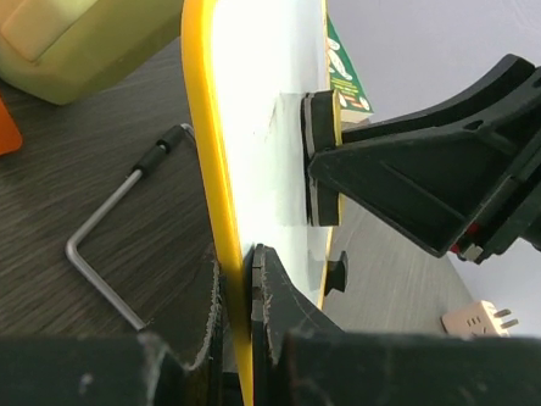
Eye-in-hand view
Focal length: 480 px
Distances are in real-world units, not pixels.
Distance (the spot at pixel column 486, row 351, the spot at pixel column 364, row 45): 804 mm
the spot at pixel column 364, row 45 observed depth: 781 mm
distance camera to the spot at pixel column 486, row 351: 35 mm
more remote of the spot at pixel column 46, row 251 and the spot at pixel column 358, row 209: the spot at pixel column 358, row 209
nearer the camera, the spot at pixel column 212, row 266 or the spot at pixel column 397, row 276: the spot at pixel column 212, row 266
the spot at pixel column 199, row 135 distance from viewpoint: 112 mm
